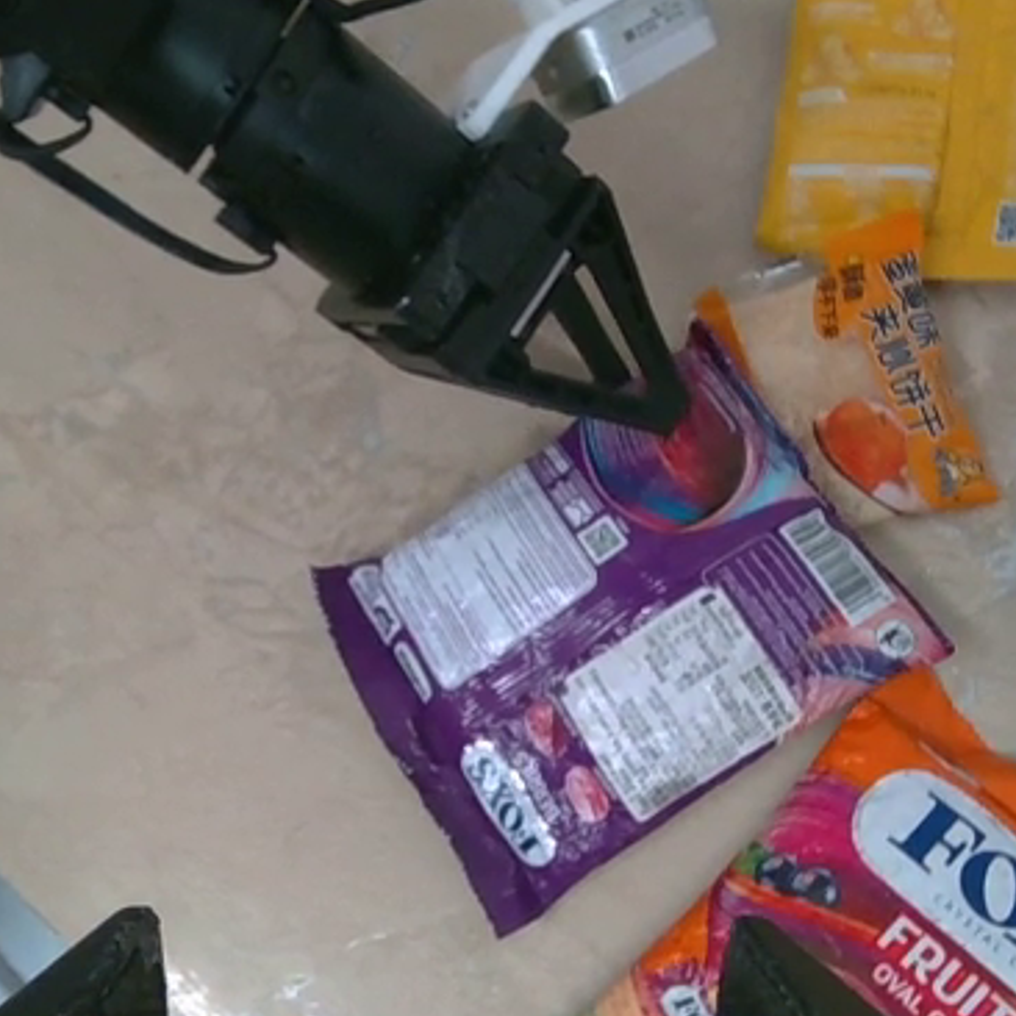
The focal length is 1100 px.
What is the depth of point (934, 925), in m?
0.295
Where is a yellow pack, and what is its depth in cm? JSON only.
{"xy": [1000, 87], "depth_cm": 36.5}
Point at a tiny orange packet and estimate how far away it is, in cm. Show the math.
Pixel: (839, 337)
Edge pixels: (809, 265), (880, 513)
Size in the image = sqrt((880 - 809)^2 + (513 - 265)^2) = 258 px
Real size ≈ 8.8 cm
Distance = focal length * real size / size in the image = 1100 * 8.8 / 258 = 37.5 cm
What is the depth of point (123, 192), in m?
0.480
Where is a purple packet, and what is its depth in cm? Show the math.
Pixel: (648, 606)
Edge pixels: (398, 760), (817, 493)
Size in the image = sqrt((817 - 398)^2 + (760 - 493)^2) = 497 px
Real size ≈ 15.5 cm
Distance = focal length * real size / size in the image = 1100 * 15.5 / 497 = 34.3 cm
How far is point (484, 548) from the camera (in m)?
0.359
